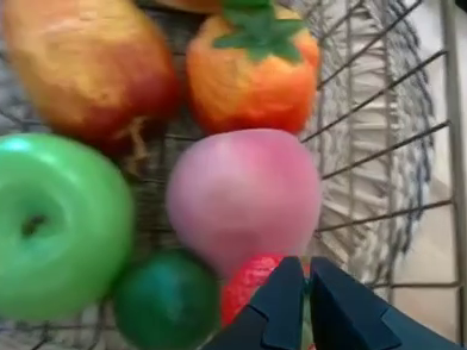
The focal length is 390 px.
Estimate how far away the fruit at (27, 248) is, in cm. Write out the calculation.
Actual size ≈ 7.3 cm
Opposite edges: (27, 135), (27, 319)
Apparent size = 319 − 135 = 184 px
Depth = focal length × actual size ÷ apparent size = 390 × 7.3 ÷ 184 = 15.5 cm
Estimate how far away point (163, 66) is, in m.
0.18
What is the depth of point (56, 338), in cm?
20.4
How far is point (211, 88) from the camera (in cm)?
18.3
